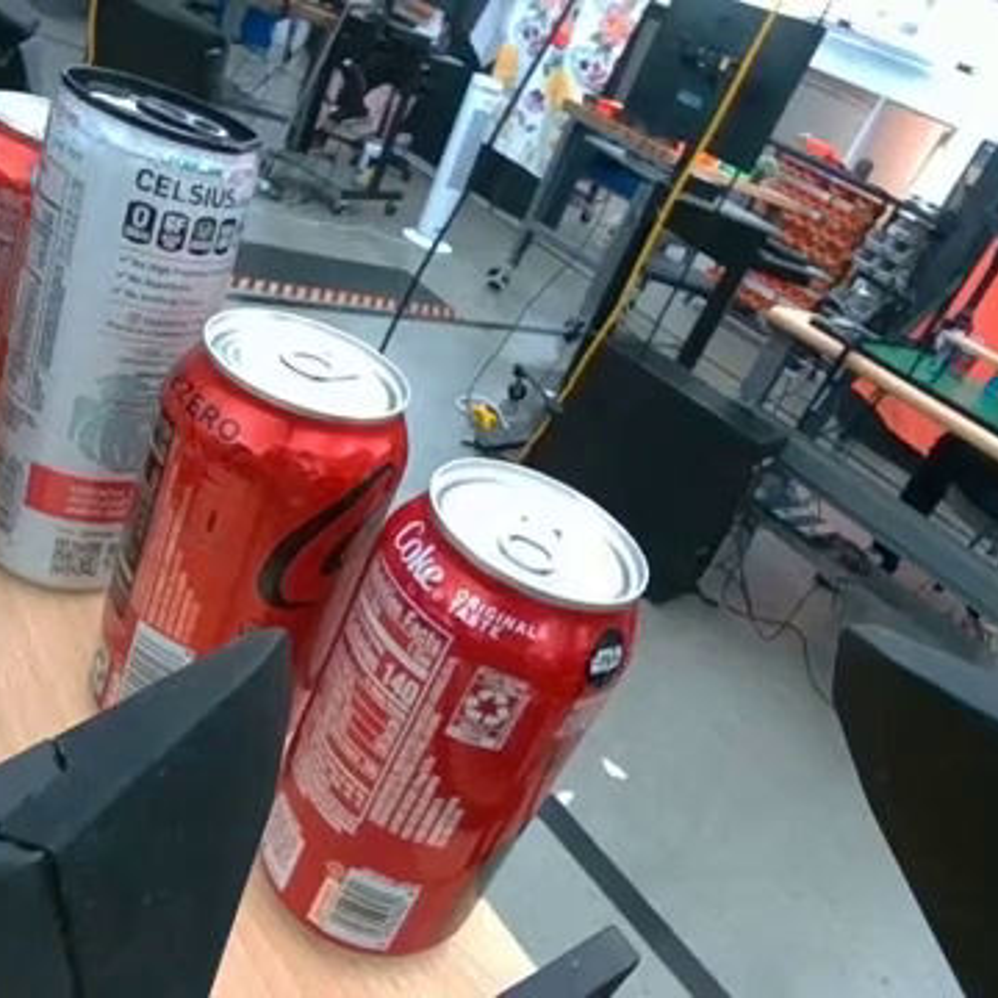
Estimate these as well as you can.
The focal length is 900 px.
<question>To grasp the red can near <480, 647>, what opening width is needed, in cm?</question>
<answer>About 5.9 centimetres</answer>
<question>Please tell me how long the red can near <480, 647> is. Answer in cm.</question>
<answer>About 12.5 centimetres</answer>
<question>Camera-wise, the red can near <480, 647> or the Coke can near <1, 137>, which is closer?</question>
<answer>The red can</answer>
